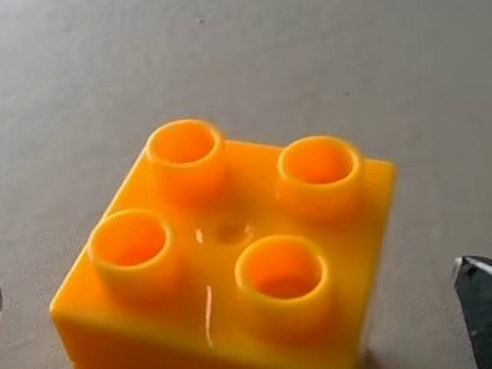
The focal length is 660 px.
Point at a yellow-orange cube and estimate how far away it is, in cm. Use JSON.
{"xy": [211, 301], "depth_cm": 7.7}
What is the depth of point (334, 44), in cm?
16.6
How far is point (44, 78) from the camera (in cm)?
18.1
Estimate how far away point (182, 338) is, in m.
0.075
